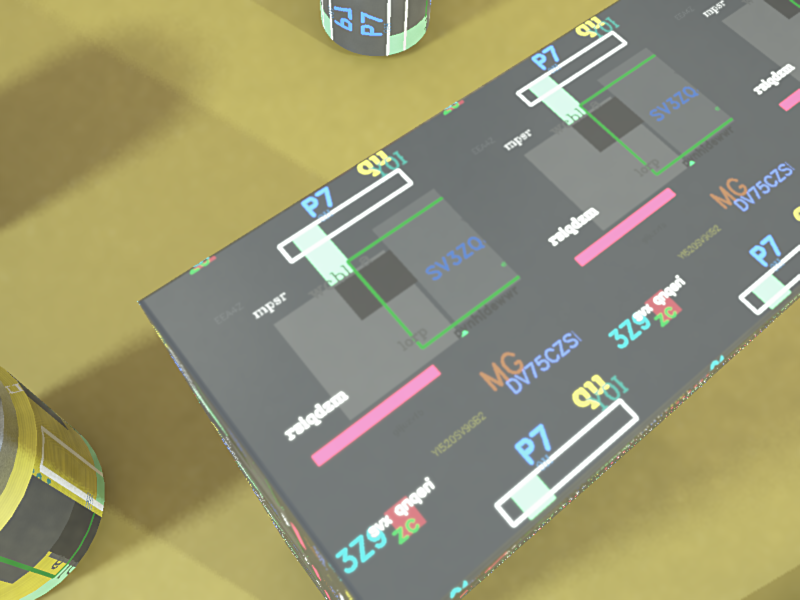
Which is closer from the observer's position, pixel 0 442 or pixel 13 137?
pixel 0 442

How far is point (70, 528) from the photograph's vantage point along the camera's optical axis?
29.1cm

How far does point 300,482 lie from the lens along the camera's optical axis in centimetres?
10.6

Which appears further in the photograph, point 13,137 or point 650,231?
point 13,137

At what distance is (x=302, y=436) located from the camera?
108 millimetres

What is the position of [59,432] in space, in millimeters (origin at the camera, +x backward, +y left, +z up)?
(-284, 125, -49)

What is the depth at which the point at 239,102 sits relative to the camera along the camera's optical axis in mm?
424

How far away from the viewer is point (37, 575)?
0.939 feet

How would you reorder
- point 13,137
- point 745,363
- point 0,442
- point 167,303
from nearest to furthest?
point 167,303 → point 0,442 → point 745,363 → point 13,137

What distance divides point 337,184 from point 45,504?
19.9 cm

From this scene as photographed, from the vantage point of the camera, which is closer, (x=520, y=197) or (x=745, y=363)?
(x=520, y=197)

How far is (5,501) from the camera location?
24.6cm

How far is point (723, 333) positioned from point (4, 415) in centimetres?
21.6

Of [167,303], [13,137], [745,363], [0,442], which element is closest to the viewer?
[167,303]

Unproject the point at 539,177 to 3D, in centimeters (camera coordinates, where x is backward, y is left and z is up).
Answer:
(-12.9, -2.3, 2.0)

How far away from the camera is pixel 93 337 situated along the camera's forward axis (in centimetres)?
36.0

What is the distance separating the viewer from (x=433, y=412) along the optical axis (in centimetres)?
11.1

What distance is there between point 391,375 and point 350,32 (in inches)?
13.67

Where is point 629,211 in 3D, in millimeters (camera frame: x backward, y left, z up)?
(-127, -38, 14)

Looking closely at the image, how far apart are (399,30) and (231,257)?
0.332m

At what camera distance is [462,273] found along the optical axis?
0.121 m

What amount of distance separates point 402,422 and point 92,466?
0.802 feet
